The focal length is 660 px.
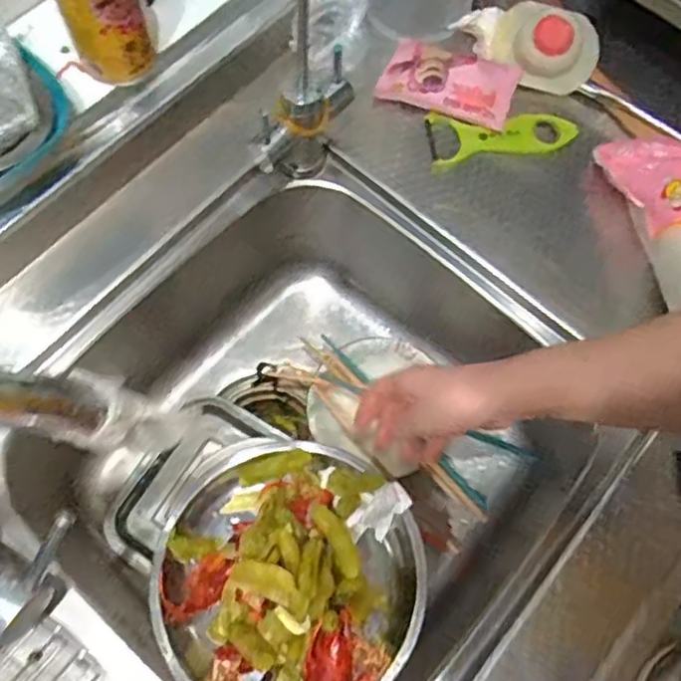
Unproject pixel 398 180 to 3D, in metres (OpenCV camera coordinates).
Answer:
(0.057, -0.155, 0.638)

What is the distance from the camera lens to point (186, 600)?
1.334 feet

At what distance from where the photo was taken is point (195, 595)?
1.327ft

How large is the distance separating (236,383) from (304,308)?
12.2 cm

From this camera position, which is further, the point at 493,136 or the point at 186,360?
the point at 186,360

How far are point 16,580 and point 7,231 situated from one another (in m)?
0.275

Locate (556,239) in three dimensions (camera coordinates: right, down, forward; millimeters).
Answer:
(198, -93, 602)

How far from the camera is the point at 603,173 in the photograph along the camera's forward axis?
615mm

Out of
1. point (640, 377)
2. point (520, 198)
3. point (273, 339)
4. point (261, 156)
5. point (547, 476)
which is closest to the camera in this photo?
point (640, 377)

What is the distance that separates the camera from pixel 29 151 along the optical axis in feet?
1.701

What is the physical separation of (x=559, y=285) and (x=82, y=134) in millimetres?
436

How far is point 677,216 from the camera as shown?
1.843 feet

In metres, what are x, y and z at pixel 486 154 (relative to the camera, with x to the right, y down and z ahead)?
(0.142, -0.181, 0.640)

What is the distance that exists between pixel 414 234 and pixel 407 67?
0.179 m

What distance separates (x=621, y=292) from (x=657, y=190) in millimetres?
99

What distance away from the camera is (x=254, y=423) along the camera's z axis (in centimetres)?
71.9

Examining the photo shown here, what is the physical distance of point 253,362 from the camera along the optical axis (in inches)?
30.08

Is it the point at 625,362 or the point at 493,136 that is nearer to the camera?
the point at 625,362

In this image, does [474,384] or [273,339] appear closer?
[474,384]

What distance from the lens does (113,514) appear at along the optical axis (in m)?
0.666

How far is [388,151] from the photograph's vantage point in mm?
658

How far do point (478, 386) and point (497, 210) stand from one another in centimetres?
22.6

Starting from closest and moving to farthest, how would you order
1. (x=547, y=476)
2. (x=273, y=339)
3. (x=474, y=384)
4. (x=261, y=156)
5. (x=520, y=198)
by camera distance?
(x=474, y=384)
(x=261, y=156)
(x=520, y=198)
(x=547, y=476)
(x=273, y=339)
